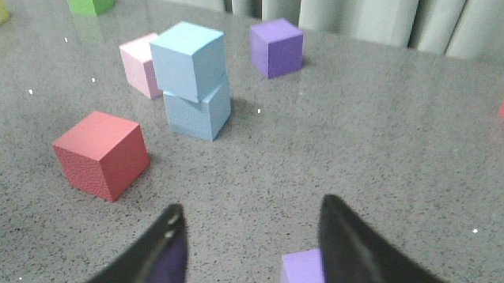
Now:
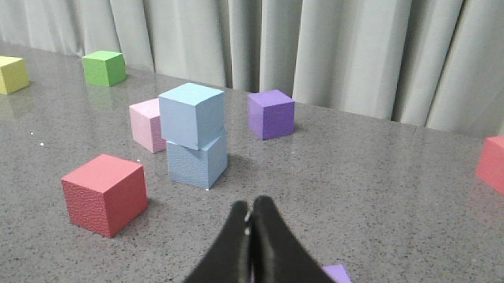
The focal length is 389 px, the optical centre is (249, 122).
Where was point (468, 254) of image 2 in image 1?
[487, 208]
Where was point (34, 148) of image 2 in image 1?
[23, 96]
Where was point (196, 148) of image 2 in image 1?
[196, 100]
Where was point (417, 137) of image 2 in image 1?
[436, 68]
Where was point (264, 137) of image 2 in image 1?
[270, 76]
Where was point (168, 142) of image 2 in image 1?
[165, 93]
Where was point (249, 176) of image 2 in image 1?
[255, 124]
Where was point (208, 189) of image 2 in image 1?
[212, 141]
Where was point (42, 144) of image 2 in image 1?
[31, 91]
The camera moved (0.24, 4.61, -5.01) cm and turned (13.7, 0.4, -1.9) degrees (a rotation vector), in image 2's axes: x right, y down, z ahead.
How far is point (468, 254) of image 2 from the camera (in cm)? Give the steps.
In image 1: (487, 208)
Lens distortion: small
With the camera's turn undone = (487, 208) rotated by (-13.7, -0.4, 1.9) degrees = (500, 321)
Shift in y = 321 - 254 = 67 px
Pixels from centre = 321 - 122 = 199 px
Depth = (focal length · move down - pixels from centre · move ahead) / shift = (389 · 4.61 - 199 · (-5.01)) / 67 = (1793.29 - (-996.99)) / 67 = 2790.28 / 67 = 41.6 cm
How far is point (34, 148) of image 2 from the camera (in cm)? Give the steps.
In image 1: (23, 96)
Lens distortion: small
With the camera's turn undone = (23, 96) rotated by (-13.7, -0.4, 1.9) degrees = (16, 182)
Shift in y = 182 - 148 = 34 px
Pixels from centre = 182 - 122 = 60 px
Depth = (focal length · move down - pixels from centre · move ahead) / shift = (389 · 4.61 - 60 · (-5.01)) / 34 = (1793.29 - (-300.6)) / 34 = 2093.89 / 34 = 61.6 cm
